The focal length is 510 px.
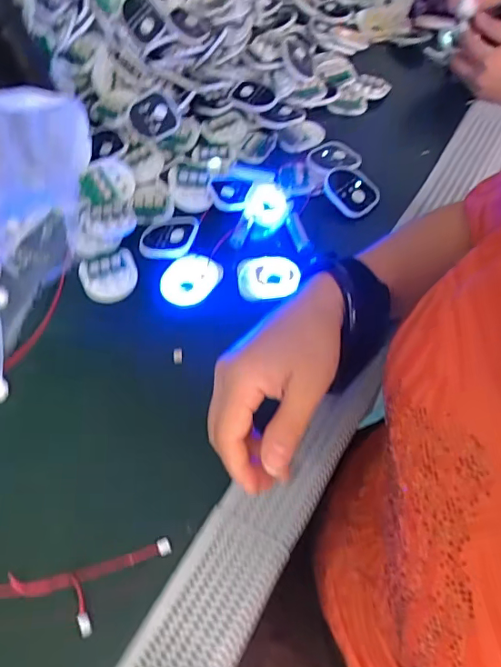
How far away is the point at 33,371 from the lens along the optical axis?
1.350ft

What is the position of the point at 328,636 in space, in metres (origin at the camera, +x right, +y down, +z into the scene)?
(0.065, 0.252, 0.420)

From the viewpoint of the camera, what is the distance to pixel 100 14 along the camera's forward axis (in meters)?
0.582

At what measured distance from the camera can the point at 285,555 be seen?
333 millimetres

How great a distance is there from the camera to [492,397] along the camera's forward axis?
262 mm

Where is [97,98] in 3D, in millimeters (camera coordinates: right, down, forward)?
(-182, -281, 603)

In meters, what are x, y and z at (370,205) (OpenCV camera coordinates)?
(0.126, -0.134, 0.531)

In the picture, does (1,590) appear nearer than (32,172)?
Yes

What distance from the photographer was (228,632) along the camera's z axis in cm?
30.4

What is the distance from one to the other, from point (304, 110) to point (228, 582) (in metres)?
0.550

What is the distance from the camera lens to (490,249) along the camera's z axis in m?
0.286

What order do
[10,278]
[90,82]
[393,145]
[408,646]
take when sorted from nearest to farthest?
1. [408,646]
2. [10,278]
3. [90,82]
4. [393,145]

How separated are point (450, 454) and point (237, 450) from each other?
0.120 metres

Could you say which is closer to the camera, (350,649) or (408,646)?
(408,646)

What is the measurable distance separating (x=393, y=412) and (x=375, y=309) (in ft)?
0.253

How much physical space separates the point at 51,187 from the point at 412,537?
44.1 cm

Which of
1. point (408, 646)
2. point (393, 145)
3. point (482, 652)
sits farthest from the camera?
point (393, 145)

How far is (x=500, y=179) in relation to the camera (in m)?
0.376

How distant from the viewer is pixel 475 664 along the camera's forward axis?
212 mm

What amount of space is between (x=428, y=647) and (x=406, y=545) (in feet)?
0.149

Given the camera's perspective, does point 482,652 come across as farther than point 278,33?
No

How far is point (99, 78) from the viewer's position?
60.6 centimetres

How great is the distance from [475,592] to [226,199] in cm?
41.8
